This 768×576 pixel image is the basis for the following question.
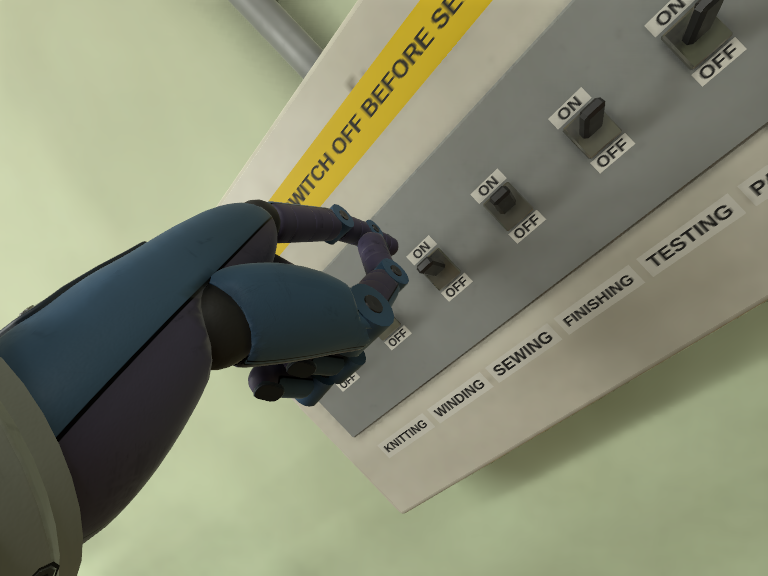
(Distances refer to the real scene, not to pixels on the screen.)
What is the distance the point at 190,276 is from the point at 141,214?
1.599 feet

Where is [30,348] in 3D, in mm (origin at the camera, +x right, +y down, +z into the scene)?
(-58, 10, 55)

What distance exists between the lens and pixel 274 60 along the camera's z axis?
0.366 m

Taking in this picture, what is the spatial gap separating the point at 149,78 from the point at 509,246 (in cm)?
46.5

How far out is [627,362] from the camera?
0.866 ft

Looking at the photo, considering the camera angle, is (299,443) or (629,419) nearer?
(629,419)

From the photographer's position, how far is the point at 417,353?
302 mm

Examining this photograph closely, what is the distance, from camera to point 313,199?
0.973ft

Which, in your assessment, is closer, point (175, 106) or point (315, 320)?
point (315, 320)

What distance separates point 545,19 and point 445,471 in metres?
0.376

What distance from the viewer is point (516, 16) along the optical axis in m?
0.228

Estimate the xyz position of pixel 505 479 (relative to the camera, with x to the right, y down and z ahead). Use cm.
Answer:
(15.0, 23.7, 41.9)

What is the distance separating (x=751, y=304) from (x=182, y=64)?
1.910 ft

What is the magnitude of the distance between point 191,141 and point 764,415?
684 mm

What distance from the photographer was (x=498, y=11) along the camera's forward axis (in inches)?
9.06

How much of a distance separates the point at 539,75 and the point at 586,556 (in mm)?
530

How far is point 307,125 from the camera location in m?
0.283

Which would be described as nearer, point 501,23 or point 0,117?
point 501,23

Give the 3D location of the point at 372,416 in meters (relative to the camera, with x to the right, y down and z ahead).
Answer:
(-0.011, 0.126, 0.331)

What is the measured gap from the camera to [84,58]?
425mm

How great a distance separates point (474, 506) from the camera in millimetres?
440

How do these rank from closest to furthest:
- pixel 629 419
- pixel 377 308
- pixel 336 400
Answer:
1. pixel 377 308
2. pixel 336 400
3. pixel 629 419

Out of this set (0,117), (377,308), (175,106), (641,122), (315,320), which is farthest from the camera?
(0,117)
